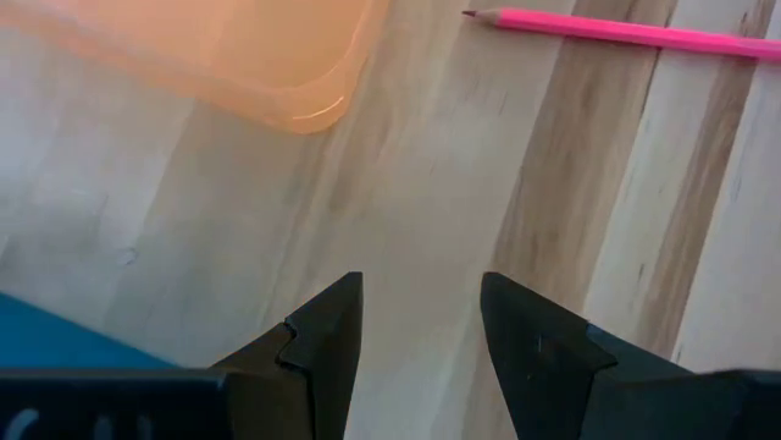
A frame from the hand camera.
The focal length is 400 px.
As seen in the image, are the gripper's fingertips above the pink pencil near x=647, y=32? No
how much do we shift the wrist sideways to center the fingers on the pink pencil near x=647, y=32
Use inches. Right by 4 inches
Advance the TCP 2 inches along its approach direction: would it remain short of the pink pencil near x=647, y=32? Yes
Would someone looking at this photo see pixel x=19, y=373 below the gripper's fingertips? Yes
